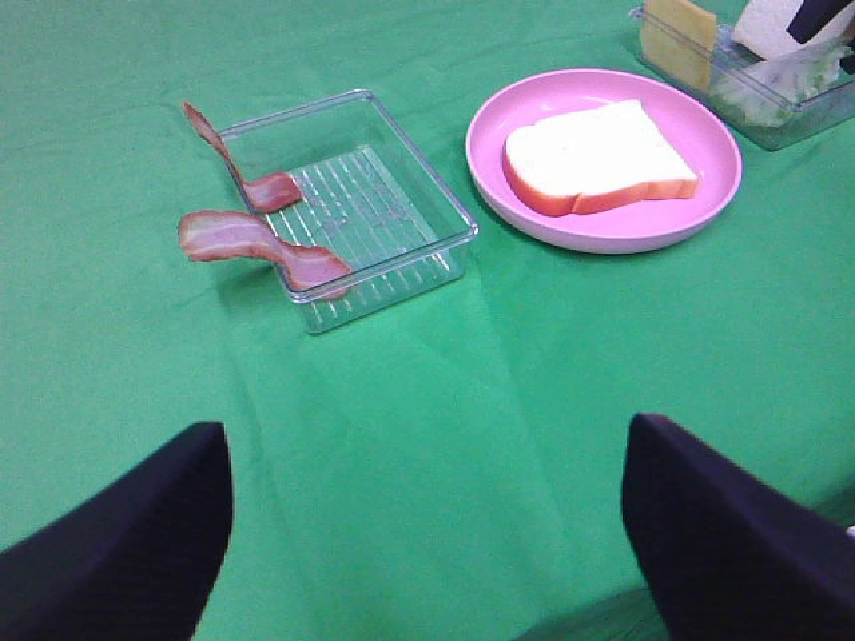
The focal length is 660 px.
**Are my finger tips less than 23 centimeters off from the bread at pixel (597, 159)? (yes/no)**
No

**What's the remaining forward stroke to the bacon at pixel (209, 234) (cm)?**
Approximately 29.2 centimeters

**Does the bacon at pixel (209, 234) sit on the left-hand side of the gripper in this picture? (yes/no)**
Yes

